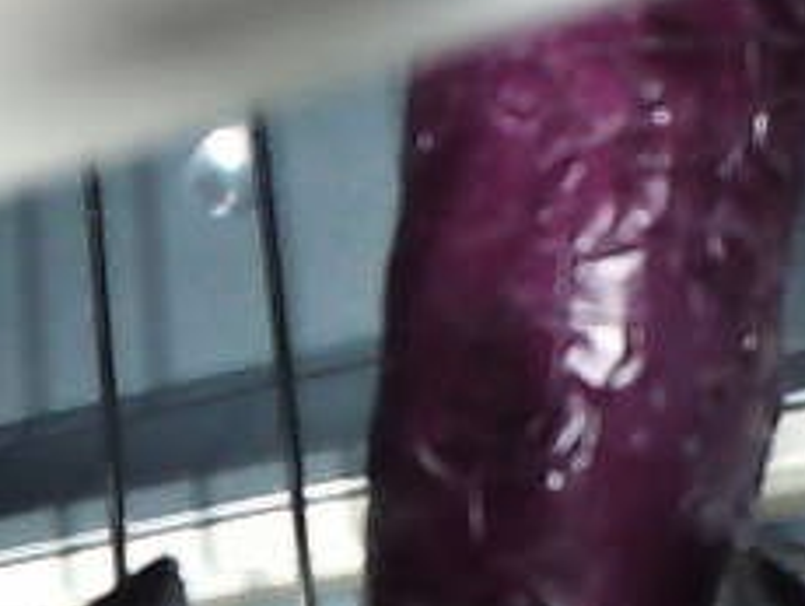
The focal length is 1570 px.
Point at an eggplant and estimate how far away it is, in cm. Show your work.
Pixel: (607, 162)
Endpoints: (370, 470), (749, 512)
Size in pixels = sqrt((749 - 370)^2 + (512 - 470)^2) = 381 px
Physical size ≈ 3.0 cm
Depth = focal length * physical size / size in pixels = 1570 * 3.0 / 381 = 12.4 cm
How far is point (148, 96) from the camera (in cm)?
9.7
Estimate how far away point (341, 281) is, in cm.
23.0
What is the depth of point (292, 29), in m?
0.091
